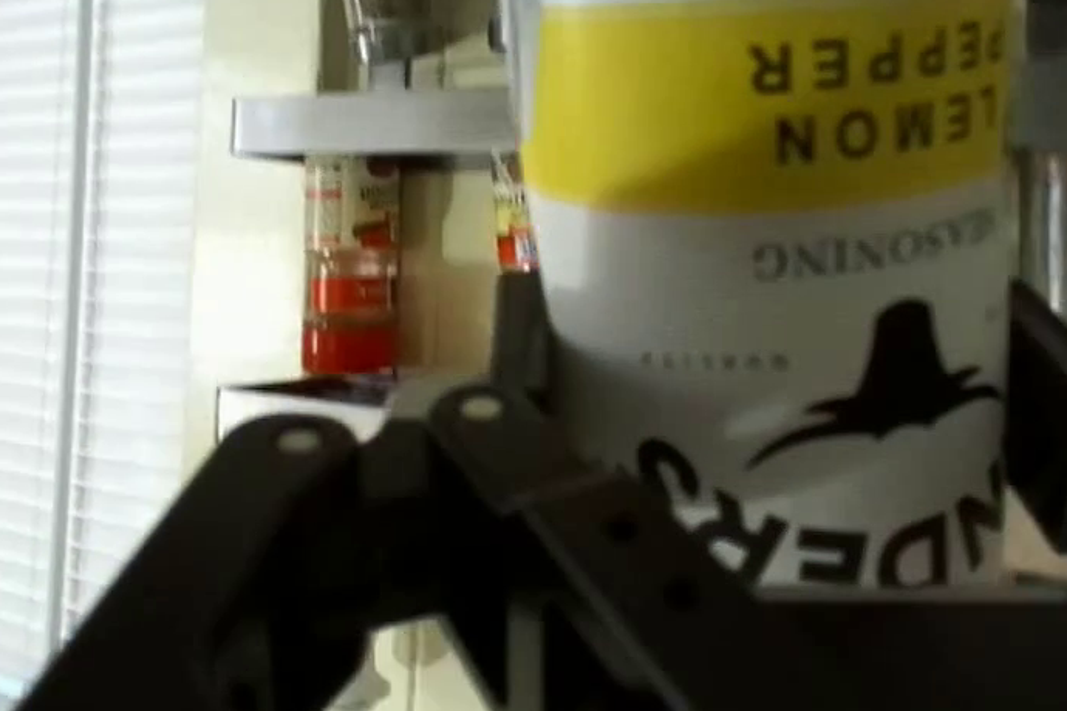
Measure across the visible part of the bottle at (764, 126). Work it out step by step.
Physical span ≈ 5.8 cm
Endpoints: (518, 121), (1003, 131)
Span in the image = √((1003 − 518)² + (131 − 121)²) = 485 px
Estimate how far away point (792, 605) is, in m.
0.096
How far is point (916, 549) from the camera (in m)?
0.136
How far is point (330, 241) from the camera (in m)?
0.529
